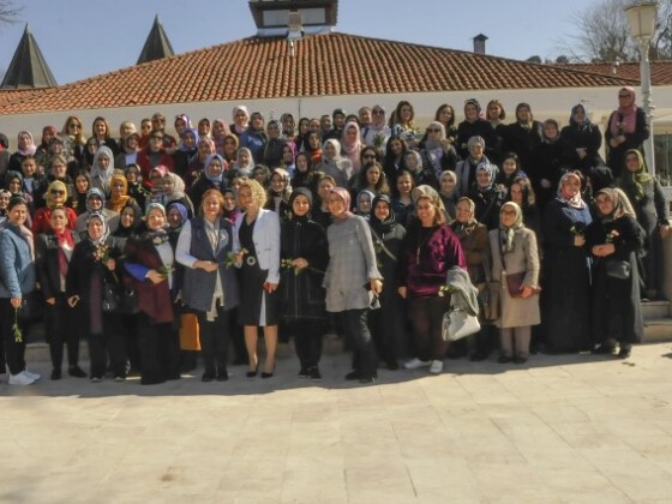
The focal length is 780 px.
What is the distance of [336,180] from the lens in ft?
30.7

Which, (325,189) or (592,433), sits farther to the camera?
(325,189)

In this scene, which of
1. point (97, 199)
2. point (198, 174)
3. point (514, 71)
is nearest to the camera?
point (97, 199)

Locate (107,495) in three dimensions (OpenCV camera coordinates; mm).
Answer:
(-1376, 1463, 4648)

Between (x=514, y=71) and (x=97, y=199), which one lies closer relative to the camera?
(x=97, y=199)

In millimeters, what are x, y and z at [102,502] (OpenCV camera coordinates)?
(-1372, 1472, 4539)

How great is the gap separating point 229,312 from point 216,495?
3.92 metres

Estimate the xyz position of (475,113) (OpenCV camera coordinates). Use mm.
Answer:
(1748, -1739, 9944)

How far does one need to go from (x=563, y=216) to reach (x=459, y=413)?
9.92 ft

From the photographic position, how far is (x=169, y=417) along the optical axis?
6420 mm

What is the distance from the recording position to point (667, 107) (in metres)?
23.2

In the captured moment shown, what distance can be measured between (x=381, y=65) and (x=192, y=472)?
21130mm

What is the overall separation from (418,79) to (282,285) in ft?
54.0

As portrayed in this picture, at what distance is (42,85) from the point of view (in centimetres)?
4356

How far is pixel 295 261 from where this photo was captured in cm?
773

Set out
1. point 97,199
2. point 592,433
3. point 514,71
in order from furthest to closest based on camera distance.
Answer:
1. point 514,71
2. point 97,199
3. point 592,433

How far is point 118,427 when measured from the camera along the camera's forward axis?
6115 mm

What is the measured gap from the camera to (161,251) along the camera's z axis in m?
7.83

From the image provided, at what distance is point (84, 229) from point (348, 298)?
291cm

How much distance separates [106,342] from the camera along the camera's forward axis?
8.05 m

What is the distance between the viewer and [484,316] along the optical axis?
8312mm

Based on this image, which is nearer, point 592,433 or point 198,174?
point 592,433

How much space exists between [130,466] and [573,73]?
20756mm
